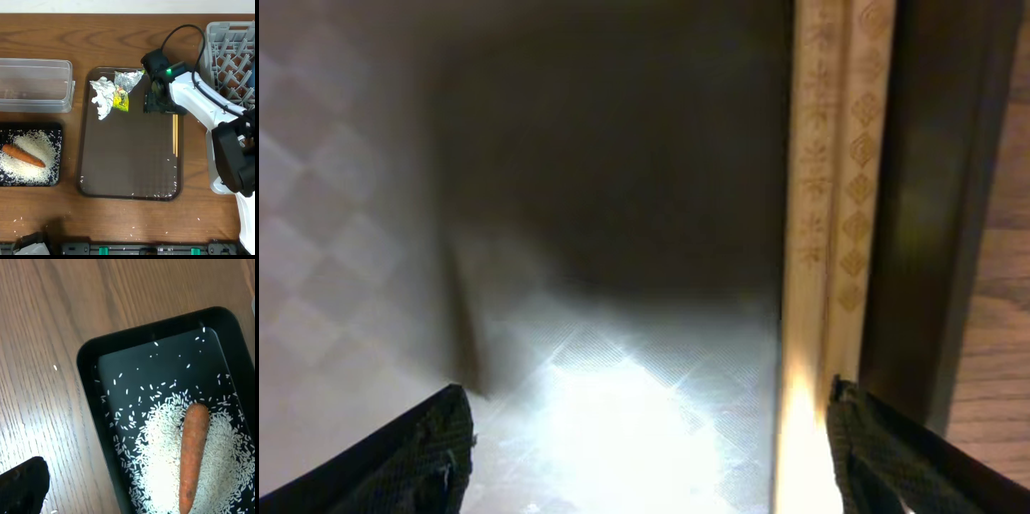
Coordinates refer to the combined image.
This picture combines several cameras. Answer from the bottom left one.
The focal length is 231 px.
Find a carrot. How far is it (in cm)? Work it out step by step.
Location: (193, 444)
Opposite edges: (181, 457), (201, 460)
Size in the image = √((201 − 181)² + (460 − 457)²) = 20 px
Real size ≈ 2.3 cm
Distance = focal length × real size ÷ size in the image = 231 × 2.3 ÷ 20 = 26.6 cm
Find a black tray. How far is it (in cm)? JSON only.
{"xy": [89, 358], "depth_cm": 26.2}
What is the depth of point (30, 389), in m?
0.265
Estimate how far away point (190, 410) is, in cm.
26.4
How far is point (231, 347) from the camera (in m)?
0.284
